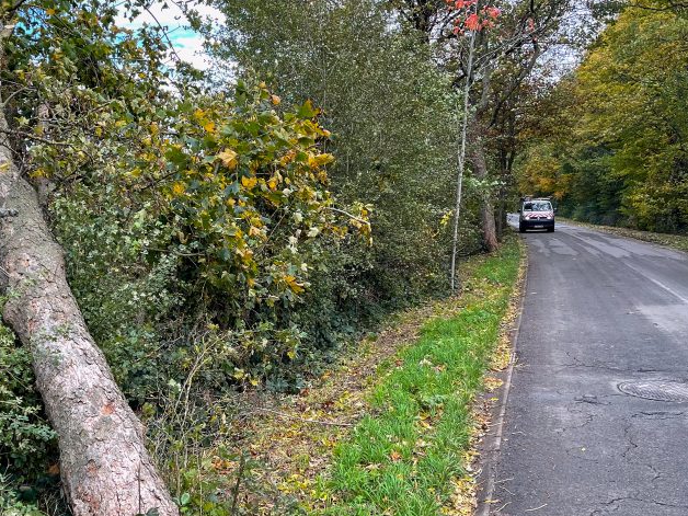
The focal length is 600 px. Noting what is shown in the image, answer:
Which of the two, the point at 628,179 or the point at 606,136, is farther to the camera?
the point at 628,179

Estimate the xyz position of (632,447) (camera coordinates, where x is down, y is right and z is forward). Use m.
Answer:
(1.55, 2.32, 5.14)

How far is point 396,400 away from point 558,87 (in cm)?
2351

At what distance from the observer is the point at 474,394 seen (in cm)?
659

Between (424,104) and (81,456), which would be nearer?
(81,456)

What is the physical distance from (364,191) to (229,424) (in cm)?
564

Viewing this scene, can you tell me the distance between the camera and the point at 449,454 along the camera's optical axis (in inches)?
191

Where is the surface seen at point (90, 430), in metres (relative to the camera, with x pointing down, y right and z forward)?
(0.97, -1.43, 3.22)

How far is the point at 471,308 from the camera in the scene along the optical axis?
11094mm

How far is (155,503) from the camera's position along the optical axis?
296 centimetres

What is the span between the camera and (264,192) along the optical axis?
5.57 metres

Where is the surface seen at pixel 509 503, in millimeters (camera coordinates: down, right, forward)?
(1694, 1128, 4257)

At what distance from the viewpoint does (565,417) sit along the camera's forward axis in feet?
19.3

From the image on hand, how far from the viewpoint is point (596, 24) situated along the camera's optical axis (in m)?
21.8

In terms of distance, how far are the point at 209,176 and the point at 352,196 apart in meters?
4.88

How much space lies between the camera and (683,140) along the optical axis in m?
30.1

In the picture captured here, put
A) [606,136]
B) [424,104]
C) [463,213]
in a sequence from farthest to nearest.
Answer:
[606,136] > [463,213] > [424,104]

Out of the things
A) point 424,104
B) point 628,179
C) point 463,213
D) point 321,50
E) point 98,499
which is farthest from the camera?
point 628,179

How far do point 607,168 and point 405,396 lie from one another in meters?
37.0

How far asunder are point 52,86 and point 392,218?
21.9 ft

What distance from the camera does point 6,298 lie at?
3.33m

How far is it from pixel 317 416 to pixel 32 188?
3.45 meters

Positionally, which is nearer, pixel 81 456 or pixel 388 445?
pixel 81 456
